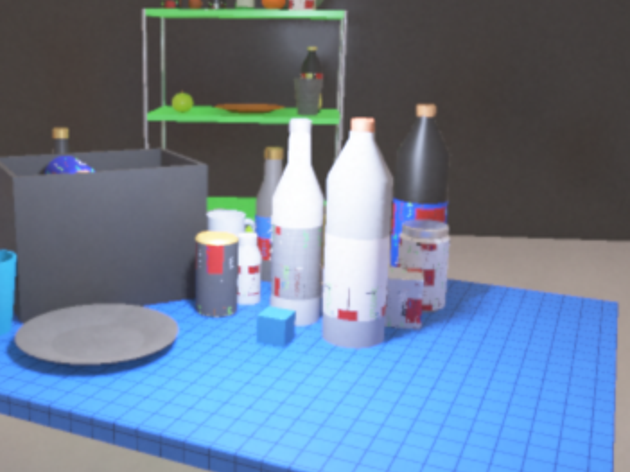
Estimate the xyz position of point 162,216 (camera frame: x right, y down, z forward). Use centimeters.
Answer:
(-23.8, -3.1, 120.9)

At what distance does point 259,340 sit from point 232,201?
1618 mm

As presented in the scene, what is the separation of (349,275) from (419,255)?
0.190m

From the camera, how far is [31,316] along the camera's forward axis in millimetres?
1136

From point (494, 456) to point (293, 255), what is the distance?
1.403 feet

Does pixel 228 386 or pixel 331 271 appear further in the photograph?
pixel 331 271

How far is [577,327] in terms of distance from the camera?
1224mm

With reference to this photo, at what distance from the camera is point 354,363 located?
1.052m

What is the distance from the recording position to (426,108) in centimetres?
129.3

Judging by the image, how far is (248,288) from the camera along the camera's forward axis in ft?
4.105

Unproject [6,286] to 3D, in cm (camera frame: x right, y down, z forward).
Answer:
(-43.3, 7.1, 106.9)

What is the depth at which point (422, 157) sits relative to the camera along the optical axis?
1284 mm

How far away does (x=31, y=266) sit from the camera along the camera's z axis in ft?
3.671

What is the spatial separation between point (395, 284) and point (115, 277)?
425 mm

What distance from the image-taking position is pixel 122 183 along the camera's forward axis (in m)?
1.163
